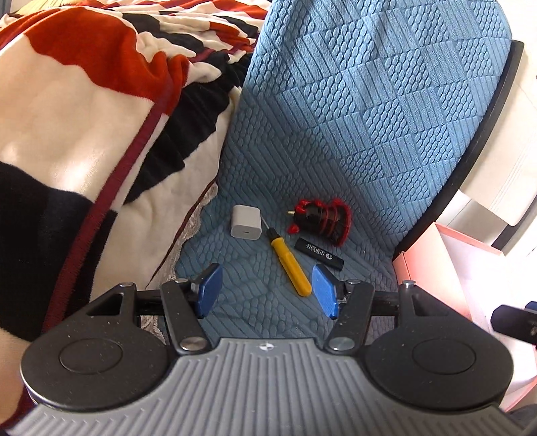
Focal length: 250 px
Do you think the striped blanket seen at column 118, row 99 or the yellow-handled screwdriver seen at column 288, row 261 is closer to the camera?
striped blanket
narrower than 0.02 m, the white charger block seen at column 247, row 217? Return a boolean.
False
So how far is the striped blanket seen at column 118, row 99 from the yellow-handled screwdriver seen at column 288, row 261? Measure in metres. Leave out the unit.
0.301
